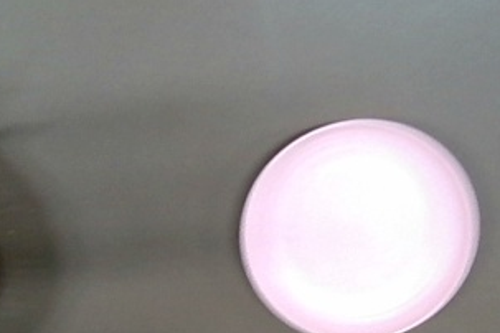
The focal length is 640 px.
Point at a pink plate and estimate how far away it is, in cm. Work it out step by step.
Location: (362, 221)
Edges: (241, 230), (477, 230)
Span in the image = 477 - 241 = 236 px
Physical span ≈ 20.0 cm
Distance from the camera = focal length * physical span / span in the image = 640 * 20.0 / 236 = 54.2 cm
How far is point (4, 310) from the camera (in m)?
0.590
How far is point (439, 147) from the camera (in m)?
0.521
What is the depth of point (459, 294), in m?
0.581
